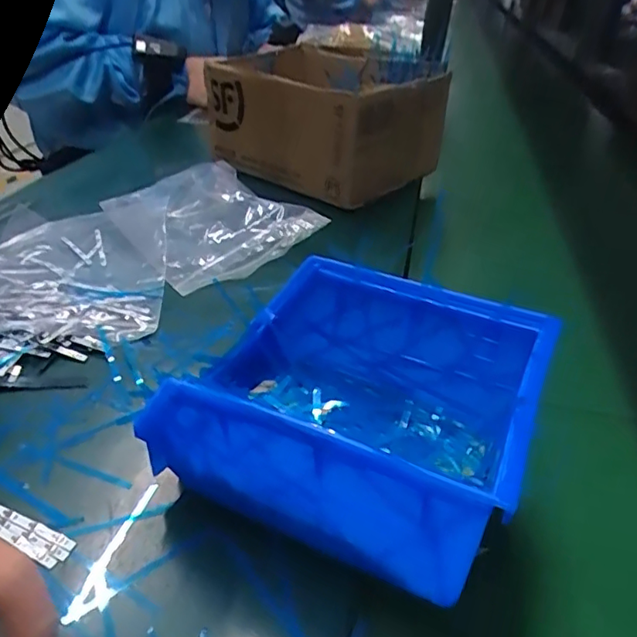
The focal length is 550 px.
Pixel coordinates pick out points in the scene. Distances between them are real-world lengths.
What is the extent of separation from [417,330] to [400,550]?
0.10m

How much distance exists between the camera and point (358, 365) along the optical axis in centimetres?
27.1

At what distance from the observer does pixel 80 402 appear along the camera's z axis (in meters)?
0.28

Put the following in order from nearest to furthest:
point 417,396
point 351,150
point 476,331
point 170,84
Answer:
point 476,331 < point 417,396 < point 351,150 < point 170,84

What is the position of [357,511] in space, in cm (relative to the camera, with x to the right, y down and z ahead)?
(1.3, 6.6, 18.7)

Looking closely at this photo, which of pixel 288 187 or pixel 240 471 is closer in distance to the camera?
pixel 240 471

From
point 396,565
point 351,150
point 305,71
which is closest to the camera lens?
point 396,565

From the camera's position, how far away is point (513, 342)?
0.757 ft

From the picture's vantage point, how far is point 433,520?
0.17 meters

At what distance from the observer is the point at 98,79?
736 millimetres

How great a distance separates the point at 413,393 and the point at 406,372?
1.1 centimetres

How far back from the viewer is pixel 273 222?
415mm

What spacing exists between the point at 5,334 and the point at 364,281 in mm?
213

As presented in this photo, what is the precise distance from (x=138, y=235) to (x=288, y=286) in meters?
0.21

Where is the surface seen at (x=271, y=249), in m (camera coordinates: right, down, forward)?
(-0.035, -0.052, 0.410)

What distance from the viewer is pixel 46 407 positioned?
0.914 ft

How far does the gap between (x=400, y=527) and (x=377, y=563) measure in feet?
0.10

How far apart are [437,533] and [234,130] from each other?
47.5 cm

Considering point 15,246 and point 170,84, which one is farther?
point 170,84

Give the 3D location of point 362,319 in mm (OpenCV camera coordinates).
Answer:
(21, 1, 259)

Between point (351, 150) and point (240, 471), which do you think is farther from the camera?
point (351, 150)

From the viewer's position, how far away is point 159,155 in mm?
808

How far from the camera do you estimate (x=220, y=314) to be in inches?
13.90
